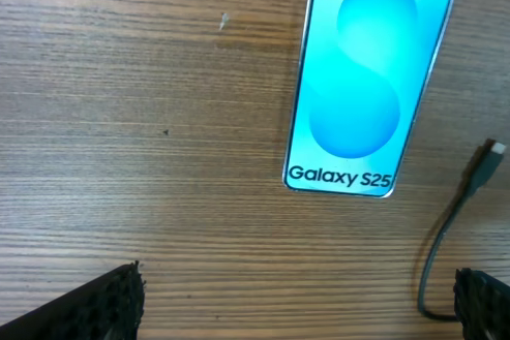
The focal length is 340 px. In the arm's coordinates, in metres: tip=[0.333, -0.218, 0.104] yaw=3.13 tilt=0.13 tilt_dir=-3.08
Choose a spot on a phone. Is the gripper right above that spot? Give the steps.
Phone: pixel (378, 20)
Where the gripper would land: (280, 140)
Error right in the picture ≈ 0.049 m
Error up in the picture ≈ 0.067 m
Picture right, in the arm's axes = (cos(yaw), sin(yaw)) = (cos(3.13), sin(3.13)) = (-1.000, 0.012)
Picture up, in the arm's axes = (-sin(yaw), cos(yaw)) = (-0.012, -1.000)
Move = error right · picture right + error up · picture up = 0.049 · (-1.000, 0.012) + 0.067 · (-0.012, -1.000) = (-0.050, -0.066) m
Goal = tip + move = (0.333, -0.218) + (-0.050, -0.066) = (0.283, -0.284) m
Length of the move = √((-0.050)² + (-0.066)²) = 0.083 m
Lined up (within 0.02 m)? 0.083 ≥ 0.02, so no
